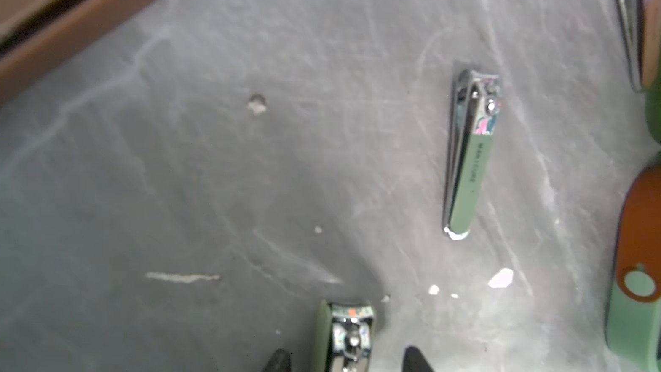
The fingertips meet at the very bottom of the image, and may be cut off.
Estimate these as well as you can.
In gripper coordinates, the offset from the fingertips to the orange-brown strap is 14 cm right, 2 cm up and 5 cm forward.
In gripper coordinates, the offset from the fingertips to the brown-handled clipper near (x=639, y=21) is 13 cm right, 10 cm up and 8 cm forward.
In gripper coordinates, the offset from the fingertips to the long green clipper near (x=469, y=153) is 4 cm right, 6 cm up and 4 cm forward.
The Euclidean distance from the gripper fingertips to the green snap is 15 cm.
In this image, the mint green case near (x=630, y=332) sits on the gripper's right.
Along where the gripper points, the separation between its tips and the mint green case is 4 cm.
